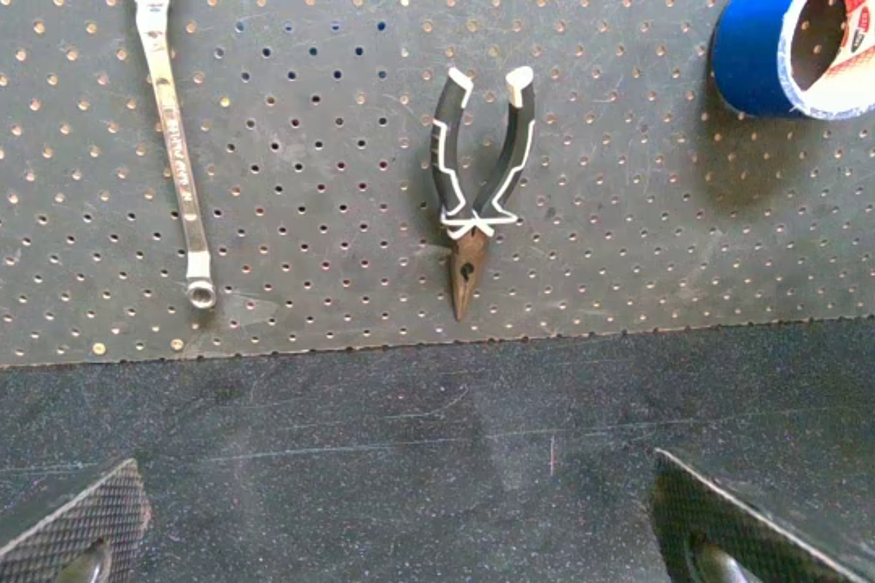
(1) Robot self-check: advance 400 mm in gripper direction; still short of the tape at x=810, y=55? True or false?
Solution: False
(2) How far am I from the wrench at x=153, y=29, measured at the fingertips? Report lengths in mm.
Solution: Around 265 mm
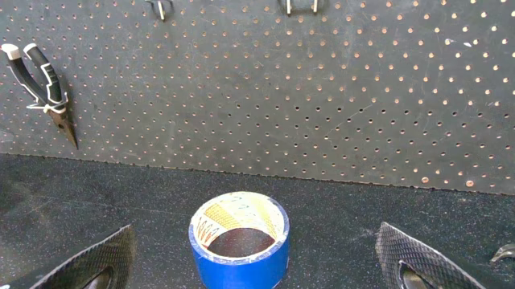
(3) Robot self-check: advance 300 mm in gripper direction; still short of the tape roll at x=238, y=231? True or false?
Solution: False
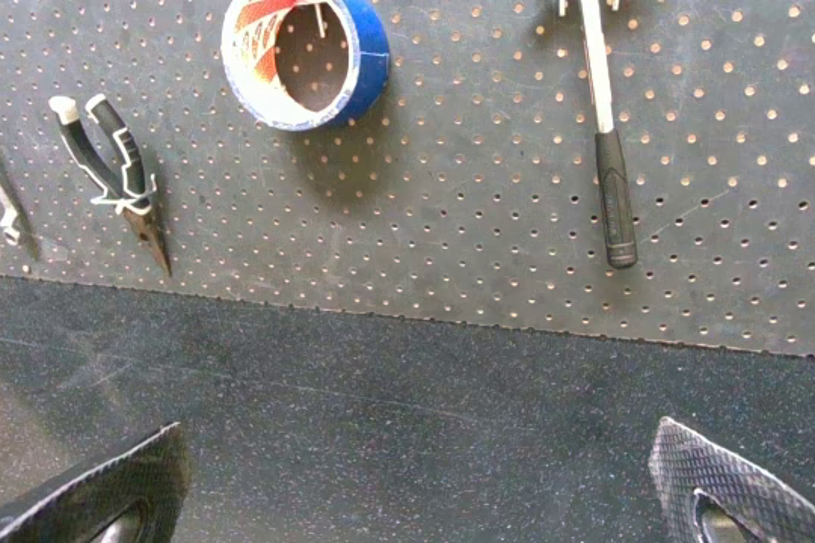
(4) Robot self-check: advance 120 mm in gripper direction; still short of the tape roll at x=361, y=23? True or false?
Solution: True
